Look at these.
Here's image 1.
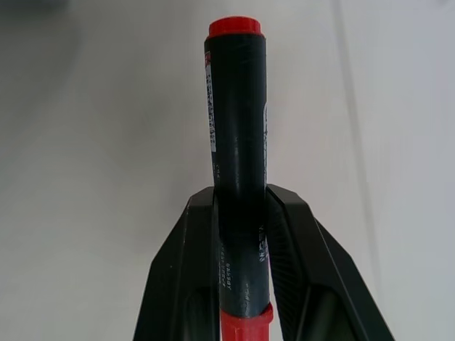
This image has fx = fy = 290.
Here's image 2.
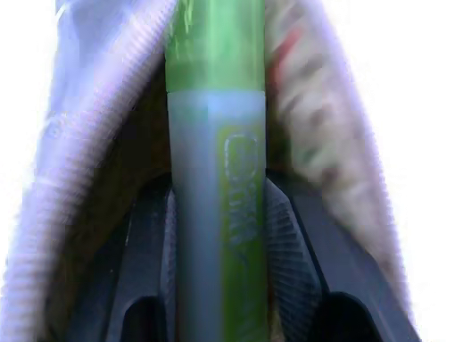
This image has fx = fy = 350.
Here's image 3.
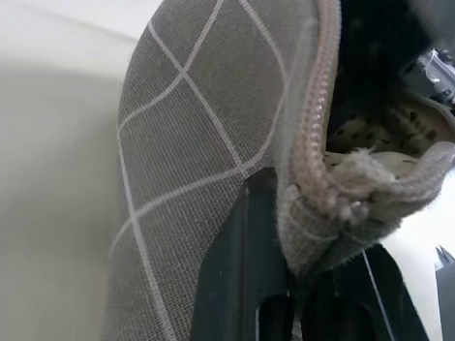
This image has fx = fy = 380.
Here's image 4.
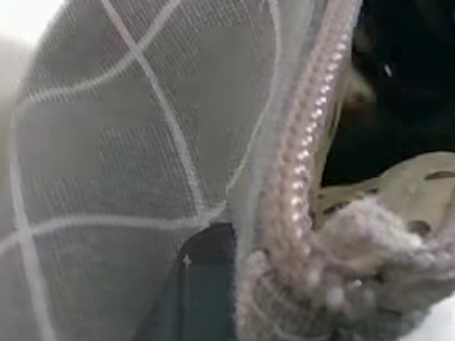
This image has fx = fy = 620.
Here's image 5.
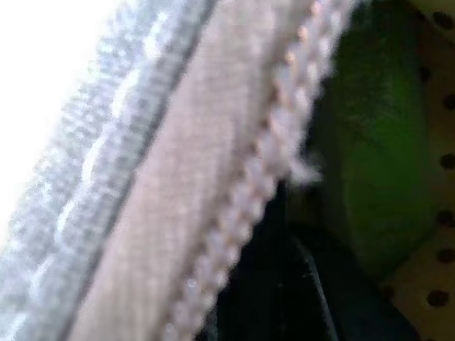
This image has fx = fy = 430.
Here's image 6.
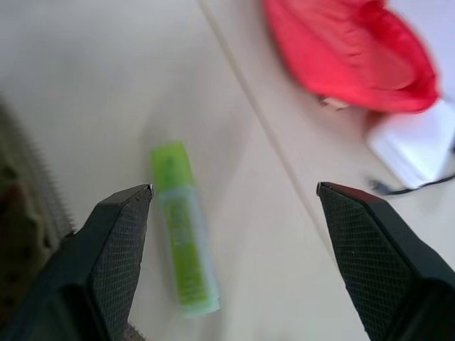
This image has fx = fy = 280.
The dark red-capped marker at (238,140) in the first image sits 8.3 centimetres from the camera.
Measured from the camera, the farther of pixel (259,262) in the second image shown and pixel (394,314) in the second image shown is pixel (259,262) in the second image shown.
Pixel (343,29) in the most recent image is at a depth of 37.6 centimetres.
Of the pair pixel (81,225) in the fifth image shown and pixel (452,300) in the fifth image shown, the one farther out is pixel (452,300) in the fifth image shown.
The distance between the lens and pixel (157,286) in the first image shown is 6.0 centimetres.
